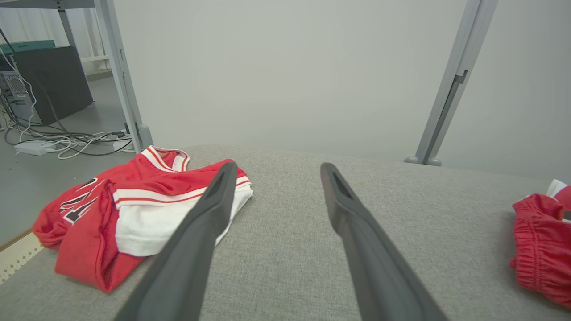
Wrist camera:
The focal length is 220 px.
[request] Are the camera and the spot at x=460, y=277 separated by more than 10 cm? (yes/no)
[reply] Yes.
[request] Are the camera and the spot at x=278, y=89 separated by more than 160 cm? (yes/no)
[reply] No.
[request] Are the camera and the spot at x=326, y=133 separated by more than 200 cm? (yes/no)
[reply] No.
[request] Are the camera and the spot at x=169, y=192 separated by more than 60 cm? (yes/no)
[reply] No.
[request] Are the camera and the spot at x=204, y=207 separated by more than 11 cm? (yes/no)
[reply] No.
